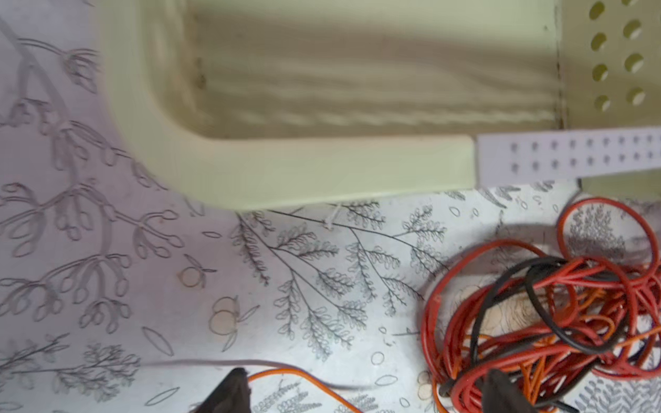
Can you tell how far the spot at pixel [496, 351] is from the camera?

Approx. 6 inches.

Can you tell how far the spot at pixel [191, 348] is from the camera?

Approx. 5 inches.

Can you tell how far the spot at pixel [423, 11] is from the camera?

Approx. 6 inches.

Can you tell how far the spot at pixel [398, 200] is from the camera?

Approx. 6 inches.

Can you tell how far the spot at pixel [385, 32] is from the camera?

Approx. 6 inches.

Can you tell how far the spot at pixel [639, 401] is from the camera?

Approx. 9 inches.

Work out how far the spot at pixel [321, 401] is from the camera's viewpoint.

Approx. 6 inches.

